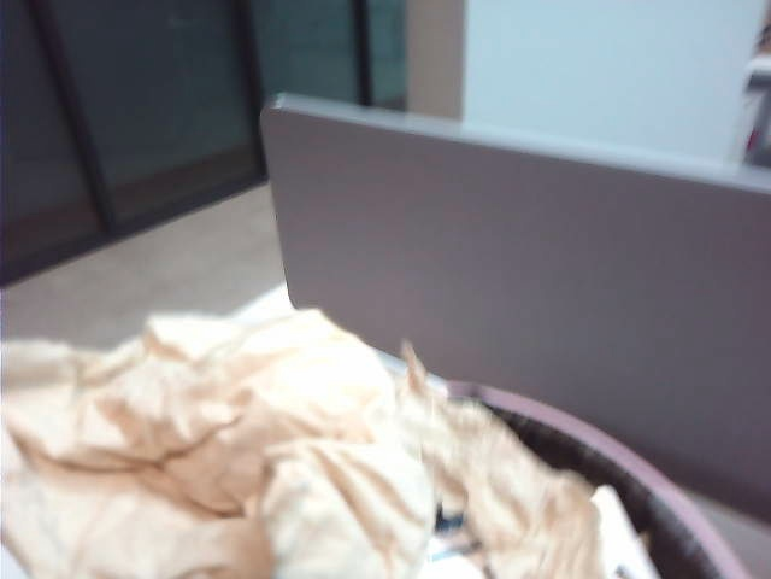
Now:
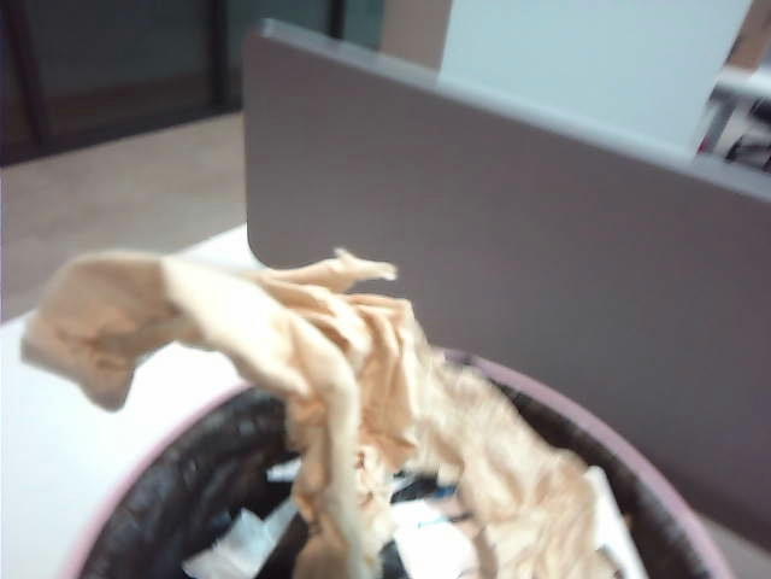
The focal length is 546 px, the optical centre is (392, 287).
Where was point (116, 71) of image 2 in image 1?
[168, 156]
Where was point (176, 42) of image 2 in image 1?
[219, 121]
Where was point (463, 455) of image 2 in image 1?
[467, 485]
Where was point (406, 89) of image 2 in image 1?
[408, 138]
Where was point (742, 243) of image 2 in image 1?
[759, 239]
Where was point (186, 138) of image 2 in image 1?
[237, 207]
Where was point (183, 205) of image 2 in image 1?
[240, 270]
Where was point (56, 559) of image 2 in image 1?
out of view
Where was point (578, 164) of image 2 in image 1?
[580, 184]
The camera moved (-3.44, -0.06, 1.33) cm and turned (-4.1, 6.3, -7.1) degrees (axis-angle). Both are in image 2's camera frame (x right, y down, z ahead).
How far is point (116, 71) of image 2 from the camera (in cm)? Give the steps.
Match in image 1: (168, 156)
Lens distortion: small
Corrected for the turn = (168, 156) rotated by (4.1, -6.3, 7.1) degrees = (111, 73)
Disparity in x = 111 - 116 = -5 px, too small to triangulate
Estimated depth ≈ 280.4 cm
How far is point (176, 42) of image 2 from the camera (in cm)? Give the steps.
Match in image 1: (219, 121)
Lens distortion: small
Corrected for the turn = (219, 121) rotated by (4.1, -6.3, 7.1) degrees = (171, 44)
Disparity in x = 171 - 176 = -5 px, too small to triangulate
Estimated depth ≈ 299.9 cm
